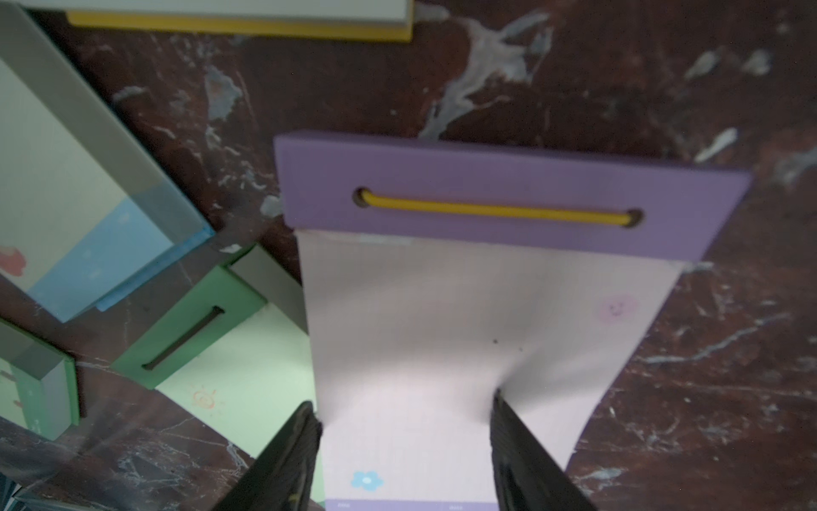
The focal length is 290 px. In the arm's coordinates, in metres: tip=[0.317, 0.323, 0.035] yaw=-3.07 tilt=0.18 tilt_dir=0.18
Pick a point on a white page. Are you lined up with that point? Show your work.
White page: at (438, 320)
Where the gripper would land: (404, 412)
Gap right in the image ≈ 0.009 m
Gap up in the image ≈ 0.035 m
Image right, in the arm's axes = (cos(yaw), sin(yaw)) = (cos(-3.07), sin(-3.07)) = (-0.997, -0.072)
Image up, in the arm's axes = (-sin(yaw), cos(yaw)) = (0.072, -0.997)
Move = gap right · image right + gap up · image up = 0.009 · (-0.997, -0.072) + 0.035 · (0.072, -0.997) = (-0.006, -0.036) m
New position = tip + move = (0.317, 0.323) + (-0.006, -0.036) = (0.311, 0.287) m
Distance to move = √((-0.006)² + (-0.036)²) = 0.036 m
Lined up (within 0.02 m)? 0.036 ≥ 0.02, so no
